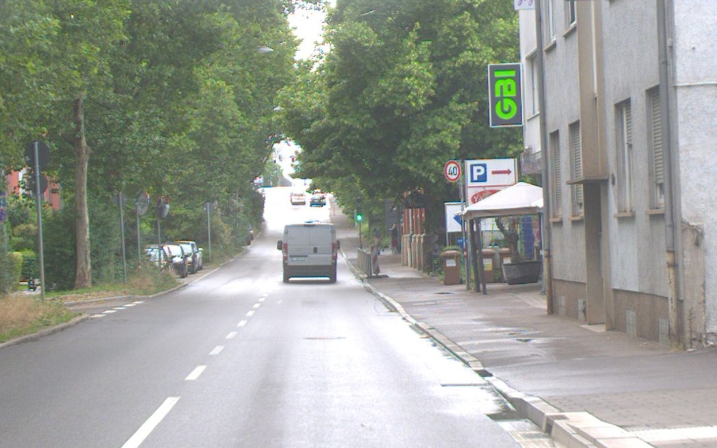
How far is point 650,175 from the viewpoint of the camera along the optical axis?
108ft

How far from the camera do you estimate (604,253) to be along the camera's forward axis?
37.7 metres

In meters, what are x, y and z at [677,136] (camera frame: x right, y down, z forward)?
(4.11, -1.11, 30.27)

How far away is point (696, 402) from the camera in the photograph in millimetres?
19324

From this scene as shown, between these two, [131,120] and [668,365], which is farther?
[131,120]

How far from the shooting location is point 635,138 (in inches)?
1326

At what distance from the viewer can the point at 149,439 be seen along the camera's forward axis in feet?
58.6

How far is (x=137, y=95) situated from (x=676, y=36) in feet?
139

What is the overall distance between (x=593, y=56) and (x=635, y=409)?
20.2m

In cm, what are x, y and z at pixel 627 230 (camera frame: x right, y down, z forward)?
(395, 9, 3453)

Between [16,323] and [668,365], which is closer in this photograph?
[668,365]

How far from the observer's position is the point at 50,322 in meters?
39.9

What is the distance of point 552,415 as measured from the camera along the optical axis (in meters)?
20.1

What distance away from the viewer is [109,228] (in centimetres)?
6889

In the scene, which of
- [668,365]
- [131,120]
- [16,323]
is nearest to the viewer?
[668,365]

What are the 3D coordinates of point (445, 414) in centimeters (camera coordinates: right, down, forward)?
(77, 165, 2054)

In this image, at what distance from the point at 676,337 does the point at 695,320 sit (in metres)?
2.17

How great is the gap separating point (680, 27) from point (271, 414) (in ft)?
34.3

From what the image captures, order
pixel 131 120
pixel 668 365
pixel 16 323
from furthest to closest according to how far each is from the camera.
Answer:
pixel 131 120 > pixel 16 323 > pixel 668 365

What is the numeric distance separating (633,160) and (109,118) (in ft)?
139

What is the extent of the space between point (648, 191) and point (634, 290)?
1978mm

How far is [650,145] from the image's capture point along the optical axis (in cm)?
3280
